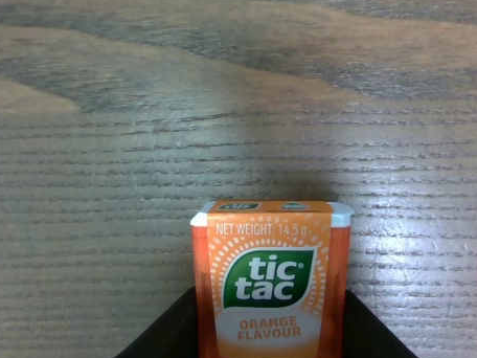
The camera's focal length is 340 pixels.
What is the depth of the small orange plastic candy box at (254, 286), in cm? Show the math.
True span ≈ 3.6 cm
Edges: (197, 286), (345, 286)
Span in pixels = 345 − 197 = 148 px
Depth = focal length × true span ÷ span in pixels = 340 × 3.6 ÷ 148 = 8.3 cm
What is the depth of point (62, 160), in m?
0.094
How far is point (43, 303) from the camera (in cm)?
10.1
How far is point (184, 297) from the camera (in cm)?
8.9
